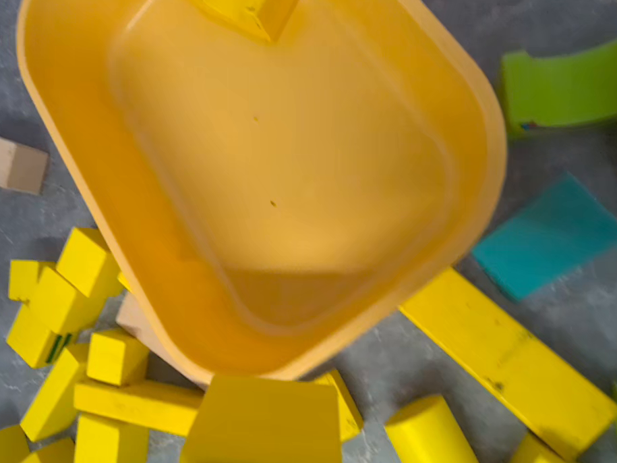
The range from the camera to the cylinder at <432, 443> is 0.200 metres.
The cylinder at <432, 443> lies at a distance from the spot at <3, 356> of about 0.294 metres.
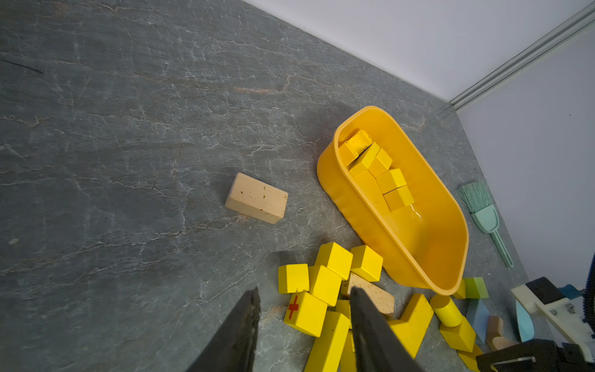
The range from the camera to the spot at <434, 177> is 0.328 metres.
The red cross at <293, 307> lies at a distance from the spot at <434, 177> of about 0.277 metres.
